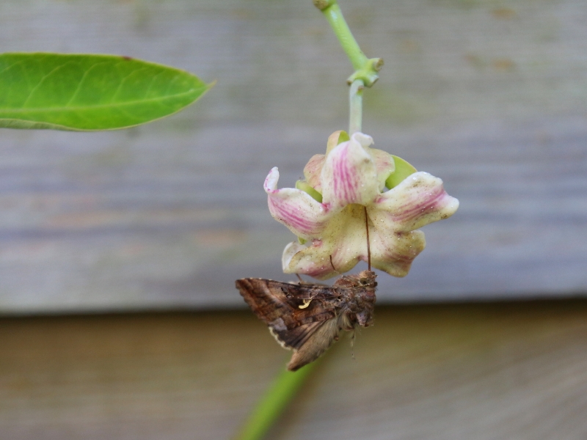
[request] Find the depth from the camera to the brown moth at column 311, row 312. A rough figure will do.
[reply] I'd say 0.12 metres.
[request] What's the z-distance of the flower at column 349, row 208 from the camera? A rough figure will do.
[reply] 0.12 metres.
